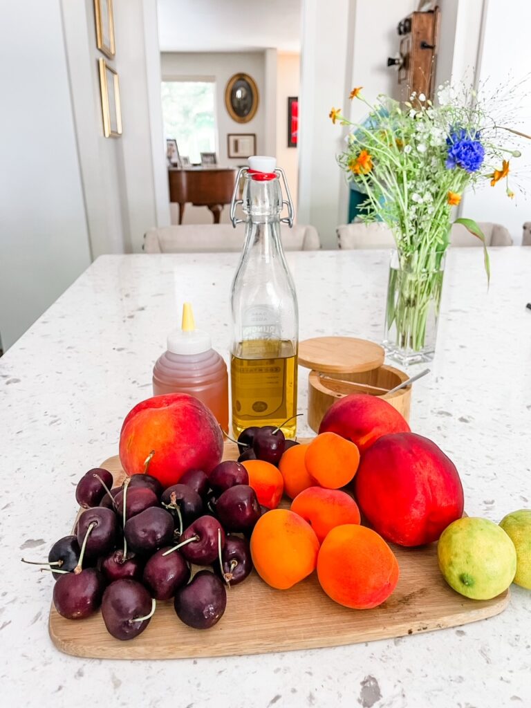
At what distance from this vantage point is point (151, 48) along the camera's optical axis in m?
3.34

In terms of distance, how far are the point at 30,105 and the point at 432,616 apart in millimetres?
3055

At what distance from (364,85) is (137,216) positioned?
5.91ft

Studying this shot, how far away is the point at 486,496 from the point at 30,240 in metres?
2.96

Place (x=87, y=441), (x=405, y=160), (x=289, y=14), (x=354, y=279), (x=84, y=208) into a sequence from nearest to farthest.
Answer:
(x=87, y=441), (x=405, y=160), (x=354, y=279), (x=84, y=208), (x=289, y=14)

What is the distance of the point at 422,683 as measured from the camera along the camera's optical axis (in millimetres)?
361

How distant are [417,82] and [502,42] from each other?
51 cm

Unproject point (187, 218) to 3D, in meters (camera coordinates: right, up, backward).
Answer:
(-1.26, 2.18, -8.40)

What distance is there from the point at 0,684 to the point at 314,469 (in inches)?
11.1

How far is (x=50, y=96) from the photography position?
2684 mm

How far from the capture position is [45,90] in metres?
2.68

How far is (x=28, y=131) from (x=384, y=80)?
228cm

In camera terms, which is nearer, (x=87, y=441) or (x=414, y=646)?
(x=414, y=646)

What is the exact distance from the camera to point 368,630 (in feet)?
1.25

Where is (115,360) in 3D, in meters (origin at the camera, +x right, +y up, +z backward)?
(-0.28, -0.01, -0.96)

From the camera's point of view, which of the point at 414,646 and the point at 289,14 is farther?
the point at 289,14

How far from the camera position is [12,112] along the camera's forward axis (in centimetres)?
270

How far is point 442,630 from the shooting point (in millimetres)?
397

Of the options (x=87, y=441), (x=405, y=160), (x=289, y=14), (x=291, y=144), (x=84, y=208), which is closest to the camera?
(x=87, y=441)

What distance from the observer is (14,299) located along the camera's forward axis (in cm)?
306

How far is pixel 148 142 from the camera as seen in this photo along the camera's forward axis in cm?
357

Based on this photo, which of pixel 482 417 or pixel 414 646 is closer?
pixel 414 646

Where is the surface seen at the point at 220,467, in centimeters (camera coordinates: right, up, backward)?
(-4, -10, -45)
